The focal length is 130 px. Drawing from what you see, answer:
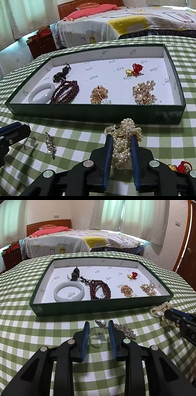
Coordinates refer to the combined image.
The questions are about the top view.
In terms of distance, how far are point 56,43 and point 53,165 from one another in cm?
254.3

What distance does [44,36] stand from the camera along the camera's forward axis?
1.898 m

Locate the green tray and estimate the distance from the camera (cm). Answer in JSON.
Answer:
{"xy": [100, 116], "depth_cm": 16.8}

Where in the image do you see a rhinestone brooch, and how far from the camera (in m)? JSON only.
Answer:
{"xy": [50, 145], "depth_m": 0.163}

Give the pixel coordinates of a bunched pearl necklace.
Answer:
[123, 141]

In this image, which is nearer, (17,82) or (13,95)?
(13,95)

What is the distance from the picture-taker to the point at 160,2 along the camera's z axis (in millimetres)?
1426

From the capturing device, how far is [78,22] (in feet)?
2.993

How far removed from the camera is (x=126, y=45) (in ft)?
0.982

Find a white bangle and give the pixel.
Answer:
[42,95]

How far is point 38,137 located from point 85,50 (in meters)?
0.251

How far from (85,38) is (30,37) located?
163.2 cm

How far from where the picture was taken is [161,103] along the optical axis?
17.6 cm

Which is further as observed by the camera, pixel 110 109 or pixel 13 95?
pixel 13 95

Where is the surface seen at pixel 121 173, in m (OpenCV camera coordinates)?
(0.022, 0.078, 0.119)

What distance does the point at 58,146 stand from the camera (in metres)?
0.167

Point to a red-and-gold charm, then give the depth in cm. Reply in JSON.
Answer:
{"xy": [182, 166], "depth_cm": 9.8}

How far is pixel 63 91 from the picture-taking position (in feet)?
0.860

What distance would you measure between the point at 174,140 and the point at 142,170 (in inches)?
3.56

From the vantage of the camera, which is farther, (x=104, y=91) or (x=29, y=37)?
(x=29, y=37)

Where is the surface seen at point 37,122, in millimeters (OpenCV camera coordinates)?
(-111, 41, 218)

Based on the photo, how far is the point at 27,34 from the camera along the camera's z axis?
6.668 ft
